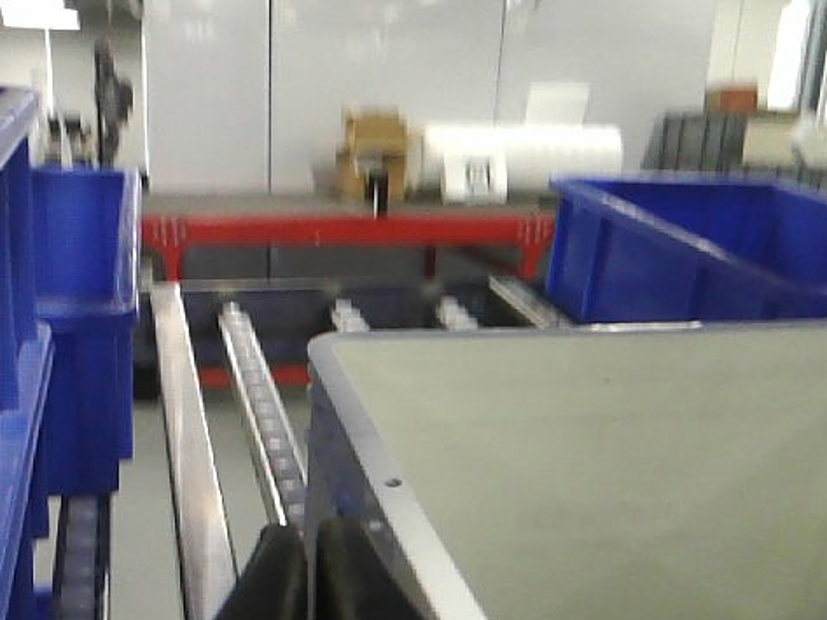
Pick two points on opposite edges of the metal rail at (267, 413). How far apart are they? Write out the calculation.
Real size: about 4.3 cm
Endpoints: (244, 420), (284, 409)
Apparent size = sqrt((284 - 244)^2 + (420 - 409)^2) = 41 px
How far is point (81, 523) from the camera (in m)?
0.664
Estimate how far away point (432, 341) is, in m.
0.460
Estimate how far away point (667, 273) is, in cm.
94.8
